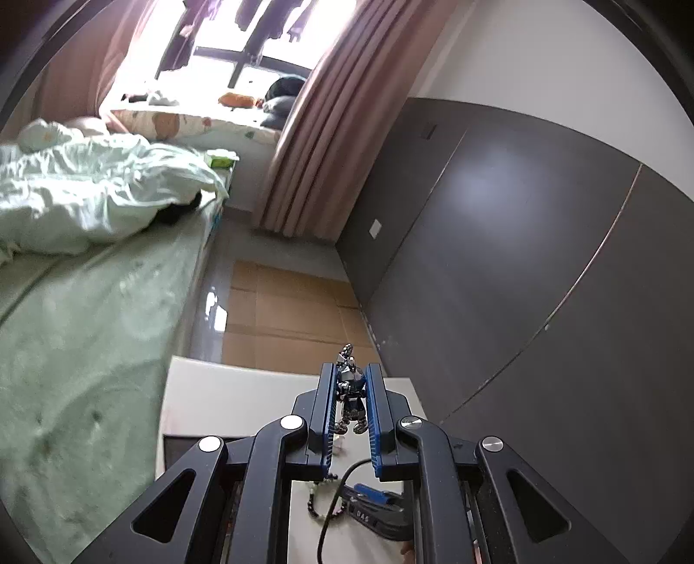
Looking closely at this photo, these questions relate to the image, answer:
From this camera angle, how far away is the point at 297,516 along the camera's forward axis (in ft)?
0.803

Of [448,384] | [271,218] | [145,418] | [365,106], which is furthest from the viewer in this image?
[271,218]

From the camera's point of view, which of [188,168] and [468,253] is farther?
[468,253]

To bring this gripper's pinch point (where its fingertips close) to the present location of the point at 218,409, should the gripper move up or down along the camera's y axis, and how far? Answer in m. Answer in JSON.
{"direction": "down", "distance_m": 0.112}

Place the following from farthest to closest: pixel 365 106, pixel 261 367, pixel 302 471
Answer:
pixel 365 106 → pixel 261 367 → pixel 302 471

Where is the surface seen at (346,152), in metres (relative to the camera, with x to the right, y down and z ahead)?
(-0.017, -0.874, 1.394)

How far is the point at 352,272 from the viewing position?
1.567 meters

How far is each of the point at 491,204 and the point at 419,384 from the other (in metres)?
0.692

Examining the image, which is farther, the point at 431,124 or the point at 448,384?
the point at 431,124

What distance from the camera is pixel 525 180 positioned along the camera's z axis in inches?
25.07

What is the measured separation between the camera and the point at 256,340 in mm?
990

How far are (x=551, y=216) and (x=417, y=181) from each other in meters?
0.701

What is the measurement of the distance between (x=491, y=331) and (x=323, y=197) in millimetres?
1257

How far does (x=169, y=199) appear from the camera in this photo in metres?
0.528

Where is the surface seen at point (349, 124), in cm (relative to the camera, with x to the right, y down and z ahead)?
(0.0, -97.5, 123.8)

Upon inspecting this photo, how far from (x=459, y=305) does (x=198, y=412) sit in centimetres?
80.1

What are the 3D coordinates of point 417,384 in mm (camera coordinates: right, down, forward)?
(256, 311, 952)

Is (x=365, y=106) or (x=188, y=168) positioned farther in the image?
(x=365, y=106)

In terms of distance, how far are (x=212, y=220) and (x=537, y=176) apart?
107.2 centimetres

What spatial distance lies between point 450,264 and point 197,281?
857 mm

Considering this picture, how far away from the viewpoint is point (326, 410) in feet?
0.273

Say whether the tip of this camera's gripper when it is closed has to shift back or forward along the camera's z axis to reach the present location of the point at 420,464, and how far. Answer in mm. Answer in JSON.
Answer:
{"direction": "back", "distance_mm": 70}

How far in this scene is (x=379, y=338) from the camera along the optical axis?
123.0 cm

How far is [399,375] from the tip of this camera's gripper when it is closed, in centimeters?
98.5

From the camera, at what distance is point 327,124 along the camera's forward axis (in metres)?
1.211

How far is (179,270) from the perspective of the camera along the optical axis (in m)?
0.490

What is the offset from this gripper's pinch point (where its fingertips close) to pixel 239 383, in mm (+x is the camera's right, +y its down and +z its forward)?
(-162, 86, 228)
